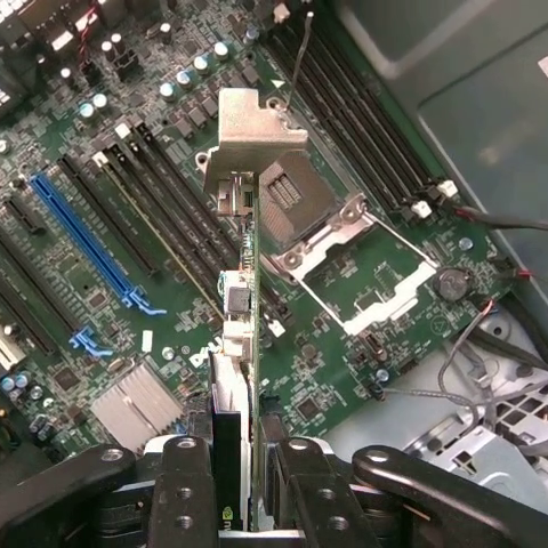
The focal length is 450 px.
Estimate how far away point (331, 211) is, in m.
0.283
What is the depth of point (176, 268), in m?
0.285
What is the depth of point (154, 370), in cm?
28.9
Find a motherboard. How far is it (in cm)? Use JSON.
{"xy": [67, 257], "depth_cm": 28.2}
